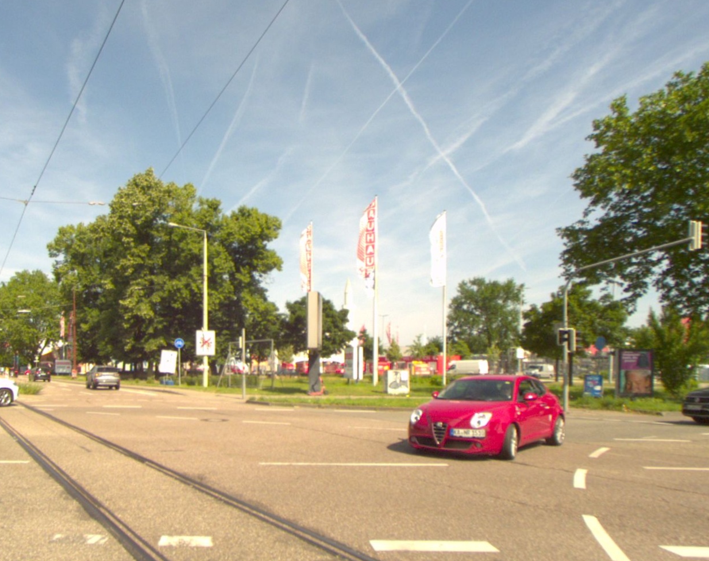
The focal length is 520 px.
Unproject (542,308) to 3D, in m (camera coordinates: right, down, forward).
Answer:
(12.14, 2.20, 40.81)

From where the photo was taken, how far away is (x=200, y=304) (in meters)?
52.7

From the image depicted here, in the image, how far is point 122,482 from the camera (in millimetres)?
6552

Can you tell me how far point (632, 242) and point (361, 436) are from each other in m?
16.9

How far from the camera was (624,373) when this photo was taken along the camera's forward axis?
81.6 ft

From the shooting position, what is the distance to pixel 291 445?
10690mm

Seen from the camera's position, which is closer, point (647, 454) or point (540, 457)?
point (540, 457)

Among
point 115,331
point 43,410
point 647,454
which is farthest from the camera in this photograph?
point 115,331

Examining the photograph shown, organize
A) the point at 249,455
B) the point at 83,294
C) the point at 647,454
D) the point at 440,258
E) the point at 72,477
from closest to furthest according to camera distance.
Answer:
the point at 72,477, the point at 249,455, the point at 647,454, the point at 440,258, the point at 83,294

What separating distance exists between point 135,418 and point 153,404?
6381 mm

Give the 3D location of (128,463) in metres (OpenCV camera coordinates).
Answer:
(-3.85, 3.05, 7.98)

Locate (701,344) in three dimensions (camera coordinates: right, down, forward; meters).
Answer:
(16.28, 3.50, 30.64)

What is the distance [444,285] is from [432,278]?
2.98ft

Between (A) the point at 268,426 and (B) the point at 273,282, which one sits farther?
(B) the point at 273,282

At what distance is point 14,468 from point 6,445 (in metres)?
2.74

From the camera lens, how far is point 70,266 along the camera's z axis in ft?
211

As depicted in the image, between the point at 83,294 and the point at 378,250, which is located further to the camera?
the point at 83,294

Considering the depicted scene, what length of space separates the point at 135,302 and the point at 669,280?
39.9 metres

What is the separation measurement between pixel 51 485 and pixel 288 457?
4.31 m

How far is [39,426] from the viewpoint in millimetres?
12189

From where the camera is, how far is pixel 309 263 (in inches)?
1526

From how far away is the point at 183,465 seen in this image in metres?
7.97

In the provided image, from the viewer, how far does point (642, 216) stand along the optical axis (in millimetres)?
24922
